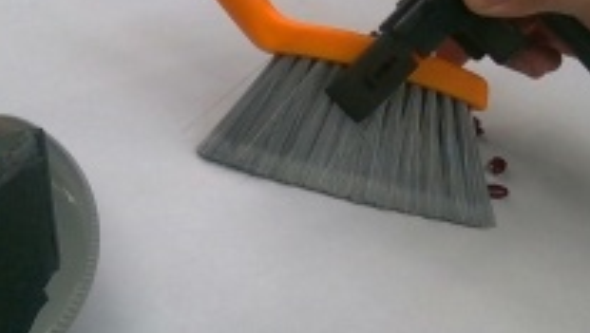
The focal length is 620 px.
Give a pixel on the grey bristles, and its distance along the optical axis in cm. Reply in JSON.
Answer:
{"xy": [360, 140], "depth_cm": 29.7}

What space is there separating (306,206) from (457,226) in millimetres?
74

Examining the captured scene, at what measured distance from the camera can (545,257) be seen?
0.290m

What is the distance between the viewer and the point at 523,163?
14.09 inches

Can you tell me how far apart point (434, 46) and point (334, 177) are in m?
0.075

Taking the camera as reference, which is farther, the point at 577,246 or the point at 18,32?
the point at 18,32

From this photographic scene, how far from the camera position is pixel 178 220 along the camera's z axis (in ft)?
0.830

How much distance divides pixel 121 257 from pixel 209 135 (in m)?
0.090

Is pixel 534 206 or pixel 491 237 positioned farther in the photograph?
pixel 534 206

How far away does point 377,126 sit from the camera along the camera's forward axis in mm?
298

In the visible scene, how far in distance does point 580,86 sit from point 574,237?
0.209 meters

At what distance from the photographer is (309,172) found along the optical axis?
0.958 ft

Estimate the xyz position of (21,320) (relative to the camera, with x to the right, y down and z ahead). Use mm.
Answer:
(-35, 20, 79)

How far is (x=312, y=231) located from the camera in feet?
0.876

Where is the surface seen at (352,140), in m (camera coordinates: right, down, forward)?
(0.027, -0.012, 0.296)

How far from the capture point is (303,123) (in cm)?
29.6

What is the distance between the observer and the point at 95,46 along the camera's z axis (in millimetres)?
350
